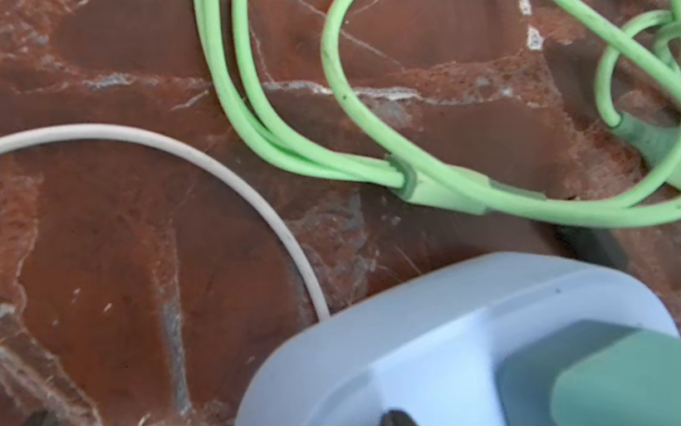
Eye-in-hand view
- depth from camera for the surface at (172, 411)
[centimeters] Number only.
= 12
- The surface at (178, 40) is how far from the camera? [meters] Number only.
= 0.12
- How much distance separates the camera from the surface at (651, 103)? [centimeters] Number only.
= 19
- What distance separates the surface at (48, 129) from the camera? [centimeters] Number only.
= 11
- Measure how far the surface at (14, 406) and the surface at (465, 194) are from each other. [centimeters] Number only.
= 11
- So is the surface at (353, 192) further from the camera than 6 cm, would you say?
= yes
